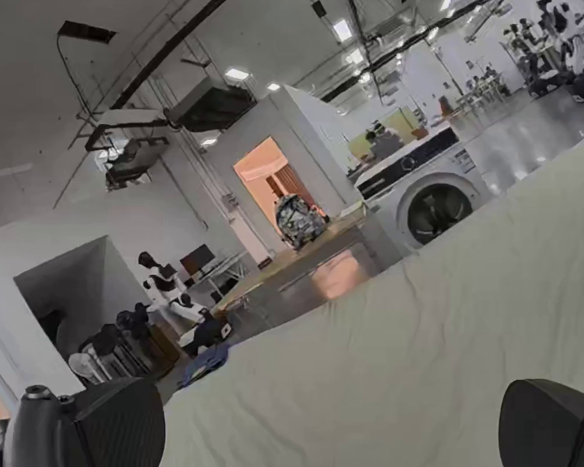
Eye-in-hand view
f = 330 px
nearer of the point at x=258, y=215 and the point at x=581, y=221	the point at x=581, y=221
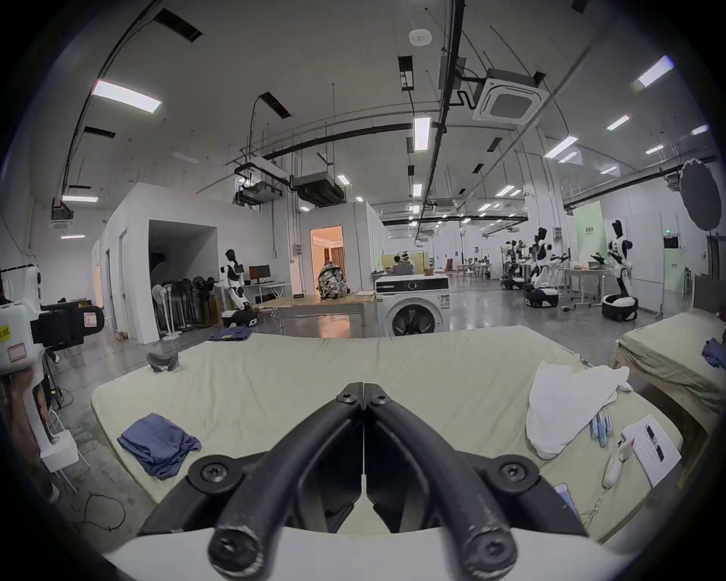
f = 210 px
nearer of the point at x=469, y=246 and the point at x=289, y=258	the point at x=289, y=258
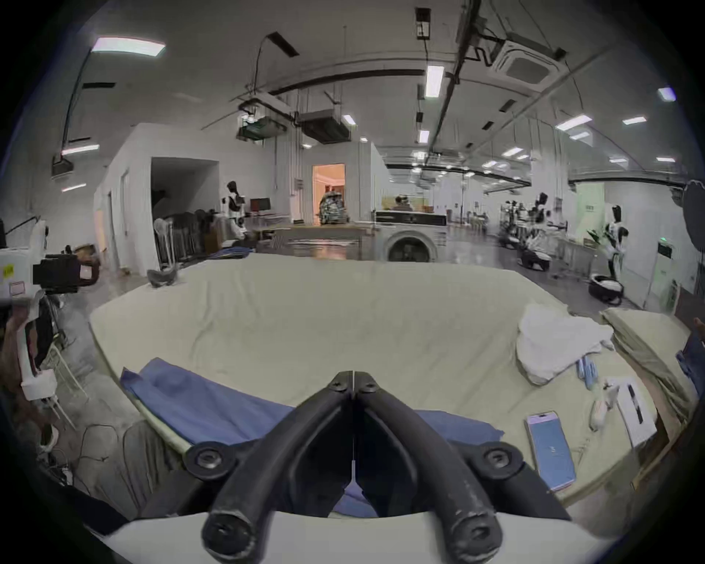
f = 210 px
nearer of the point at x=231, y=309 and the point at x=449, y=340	the point at x=449, y=340
